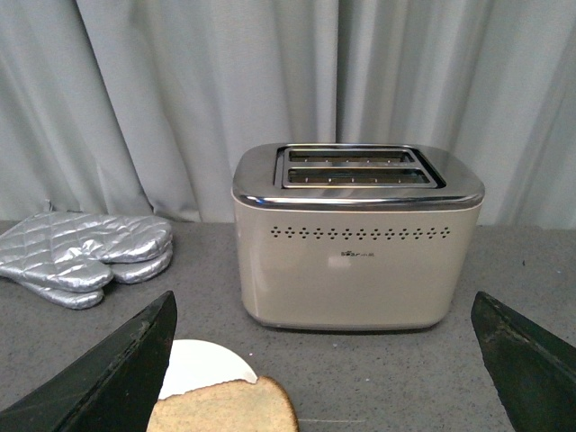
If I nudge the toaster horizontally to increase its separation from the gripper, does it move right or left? right
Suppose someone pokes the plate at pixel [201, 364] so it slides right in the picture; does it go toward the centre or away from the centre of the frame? toward the centre
